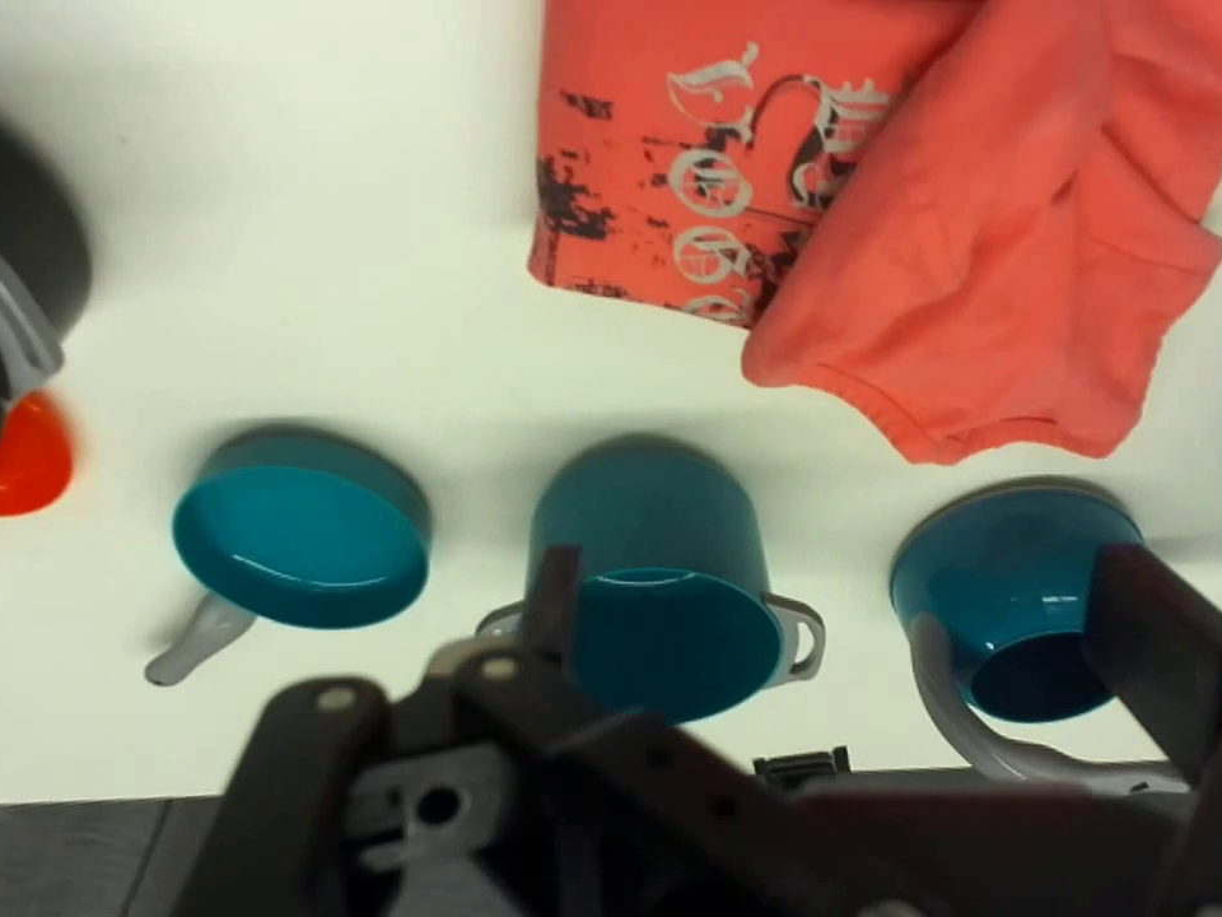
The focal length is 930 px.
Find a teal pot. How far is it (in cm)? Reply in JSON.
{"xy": [652, 521], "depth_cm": 38.5}
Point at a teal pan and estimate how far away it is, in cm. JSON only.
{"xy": [301, 530], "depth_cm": 45.3}
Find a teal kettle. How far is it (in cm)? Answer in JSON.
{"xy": [1001, 575], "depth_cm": 43.2}
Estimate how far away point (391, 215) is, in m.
0.343
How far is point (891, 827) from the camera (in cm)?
9.0
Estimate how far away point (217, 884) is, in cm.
8.2
